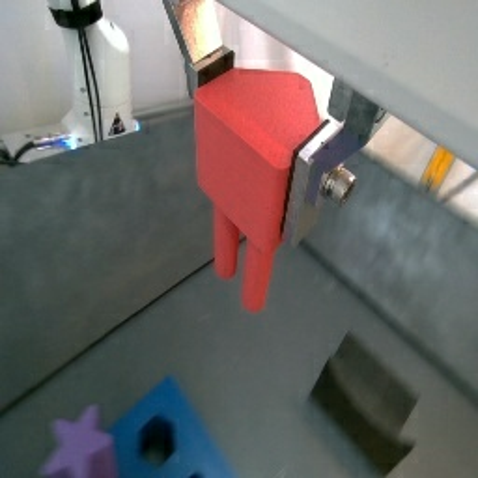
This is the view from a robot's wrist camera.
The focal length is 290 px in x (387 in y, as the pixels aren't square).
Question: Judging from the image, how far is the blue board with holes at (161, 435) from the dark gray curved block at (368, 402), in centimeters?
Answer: 30.9 centimeters.

